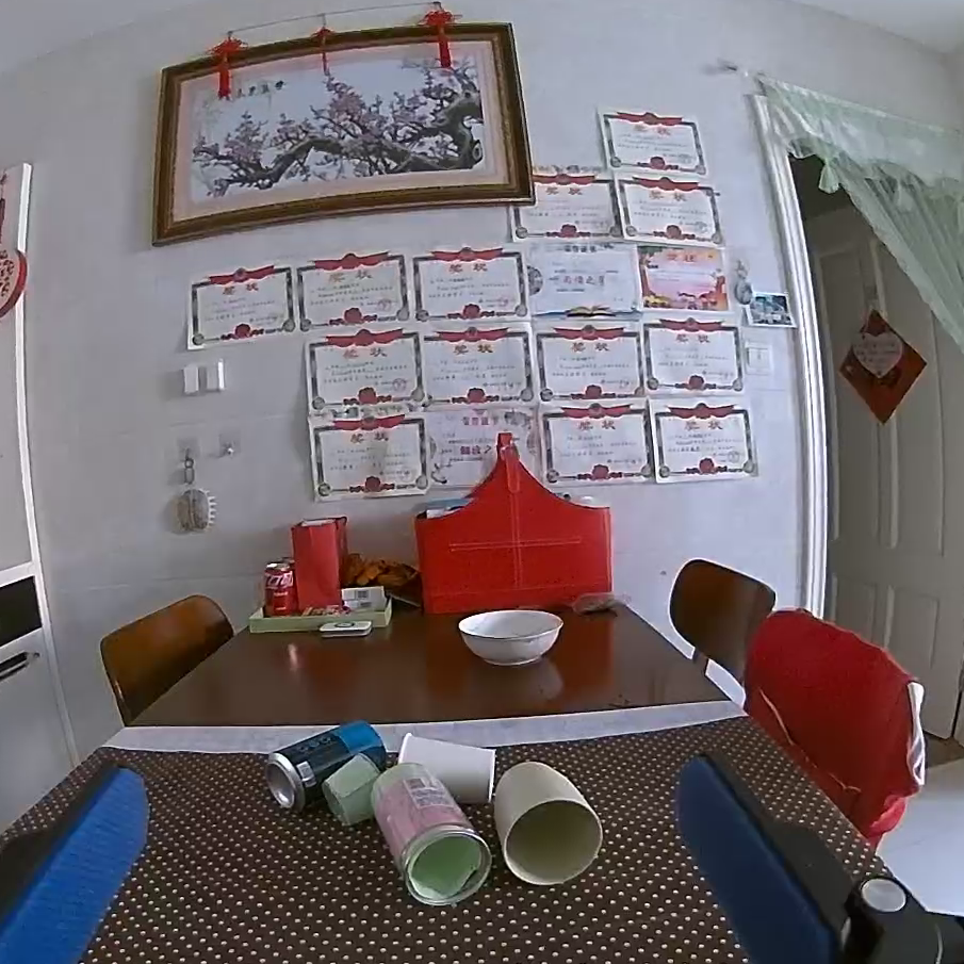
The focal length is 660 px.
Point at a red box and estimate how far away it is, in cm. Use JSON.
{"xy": [518, 545], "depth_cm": 137.9}
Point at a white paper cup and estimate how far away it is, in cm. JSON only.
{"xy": [548, 829], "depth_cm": 50.5}
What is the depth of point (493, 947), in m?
0.41
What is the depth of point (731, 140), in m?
1.34
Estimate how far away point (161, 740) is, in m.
0.81
